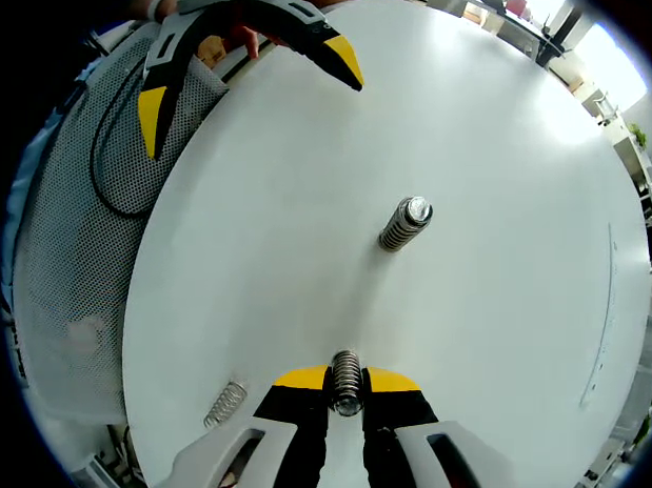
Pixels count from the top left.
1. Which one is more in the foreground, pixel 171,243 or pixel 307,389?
pixel 307,389
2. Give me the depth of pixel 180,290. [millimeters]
148
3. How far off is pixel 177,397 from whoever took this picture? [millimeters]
130
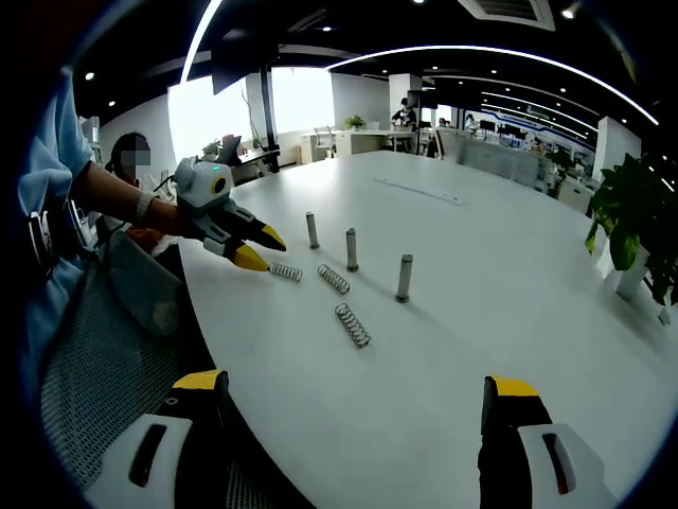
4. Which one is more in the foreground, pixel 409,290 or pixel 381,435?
pixel 381,435
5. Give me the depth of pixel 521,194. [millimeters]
610
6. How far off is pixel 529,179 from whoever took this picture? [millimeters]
725
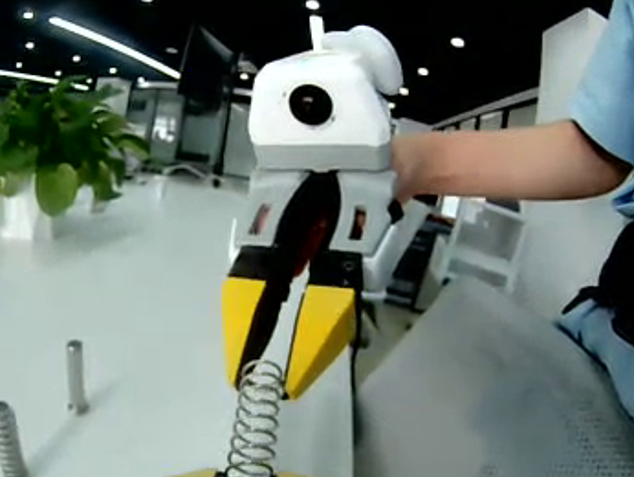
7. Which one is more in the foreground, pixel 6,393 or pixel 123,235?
pixel 6,393
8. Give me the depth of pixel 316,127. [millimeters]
199
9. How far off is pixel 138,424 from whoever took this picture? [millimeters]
232
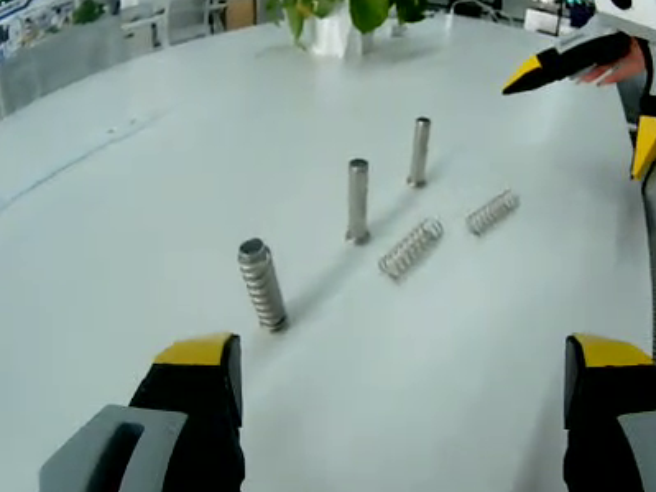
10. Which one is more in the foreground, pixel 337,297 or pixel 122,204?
pixel 337,297
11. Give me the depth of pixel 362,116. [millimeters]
390
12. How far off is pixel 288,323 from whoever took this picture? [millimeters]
189
